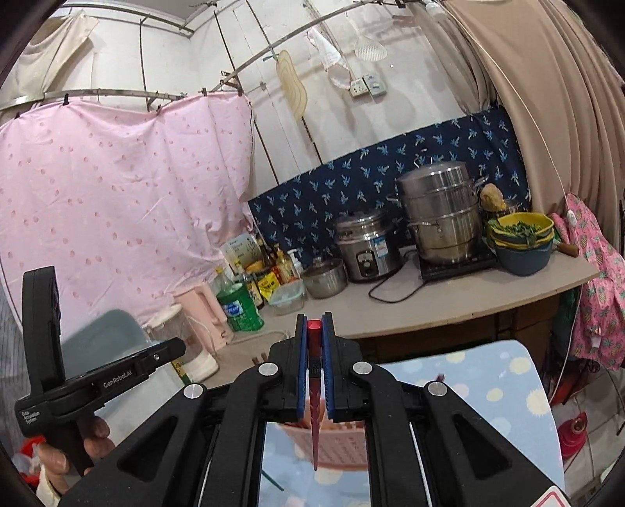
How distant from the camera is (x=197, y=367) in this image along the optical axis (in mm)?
639

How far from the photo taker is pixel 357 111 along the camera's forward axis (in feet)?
3.442

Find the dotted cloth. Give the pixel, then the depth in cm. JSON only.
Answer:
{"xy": [488, 386], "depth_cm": 33.2}

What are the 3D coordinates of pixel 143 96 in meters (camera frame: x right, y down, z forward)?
(-0.837, -0.813, 0.751)

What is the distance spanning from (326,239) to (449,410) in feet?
4.079

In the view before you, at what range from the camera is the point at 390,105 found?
983mm

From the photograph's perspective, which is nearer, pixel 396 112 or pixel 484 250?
pixel 484 250

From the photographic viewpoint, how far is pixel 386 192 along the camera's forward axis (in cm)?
105.0

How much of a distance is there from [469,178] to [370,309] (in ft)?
1.796

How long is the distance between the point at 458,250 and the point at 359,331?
420 mm

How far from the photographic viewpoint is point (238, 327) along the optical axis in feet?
2.866

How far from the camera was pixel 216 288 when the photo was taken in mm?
1059

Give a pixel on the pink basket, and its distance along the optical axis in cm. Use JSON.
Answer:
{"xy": [332, 445], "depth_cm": 28.0}

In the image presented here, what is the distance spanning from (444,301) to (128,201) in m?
1.113

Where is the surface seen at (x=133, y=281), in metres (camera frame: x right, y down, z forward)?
(-0.630, 0.067, 0.670)

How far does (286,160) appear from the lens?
50.16 inches

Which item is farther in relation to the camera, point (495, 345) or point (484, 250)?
point (484, 250)

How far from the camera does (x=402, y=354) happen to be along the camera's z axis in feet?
2.433
